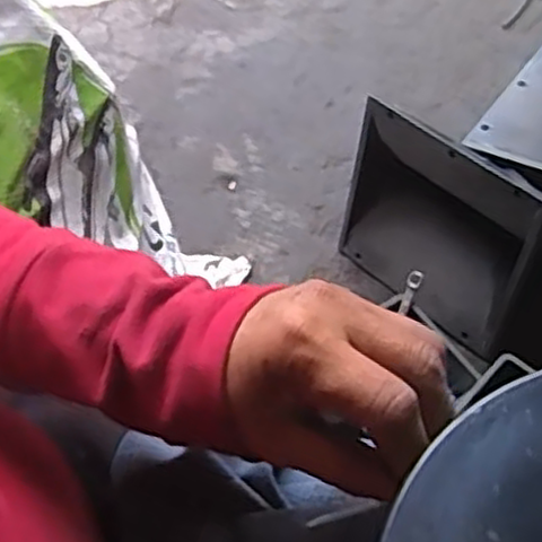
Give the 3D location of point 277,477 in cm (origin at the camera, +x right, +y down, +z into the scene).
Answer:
(0.4, 10.2, 40.5)

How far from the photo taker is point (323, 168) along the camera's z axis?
3.714 ft

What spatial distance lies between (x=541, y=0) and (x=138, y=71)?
26.84 inches

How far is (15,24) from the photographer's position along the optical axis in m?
0.582

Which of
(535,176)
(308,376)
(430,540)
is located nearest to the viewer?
(430,540)

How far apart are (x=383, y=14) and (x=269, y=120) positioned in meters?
0.322

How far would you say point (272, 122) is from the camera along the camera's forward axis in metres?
1.180

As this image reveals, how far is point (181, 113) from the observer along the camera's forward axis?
1.175 m

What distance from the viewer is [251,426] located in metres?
0.311

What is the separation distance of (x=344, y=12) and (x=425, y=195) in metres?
0.494

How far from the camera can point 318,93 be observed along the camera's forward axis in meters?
1.217

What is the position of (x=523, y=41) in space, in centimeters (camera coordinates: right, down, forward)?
(40.6, -37.0, 126.6)

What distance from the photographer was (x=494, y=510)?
0.547ft

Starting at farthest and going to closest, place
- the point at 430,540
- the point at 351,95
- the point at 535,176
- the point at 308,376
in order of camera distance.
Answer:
the point at 351,95 → the point at 535,176 → the point at 308,376 → the point at 430,540

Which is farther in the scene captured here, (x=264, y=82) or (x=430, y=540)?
(x=264, y=82)

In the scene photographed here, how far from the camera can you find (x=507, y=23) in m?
1.306

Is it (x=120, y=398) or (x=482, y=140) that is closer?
(x=120, y=398)

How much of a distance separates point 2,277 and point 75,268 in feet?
0.102

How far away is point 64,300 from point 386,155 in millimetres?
698

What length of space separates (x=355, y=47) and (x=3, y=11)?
2.620 ft

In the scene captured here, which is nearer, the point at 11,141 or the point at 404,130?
the point at 11,141

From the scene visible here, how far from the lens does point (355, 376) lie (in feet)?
0.928

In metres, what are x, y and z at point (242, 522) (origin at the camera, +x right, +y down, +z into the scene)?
(-0.013, 0.120, 0.395)
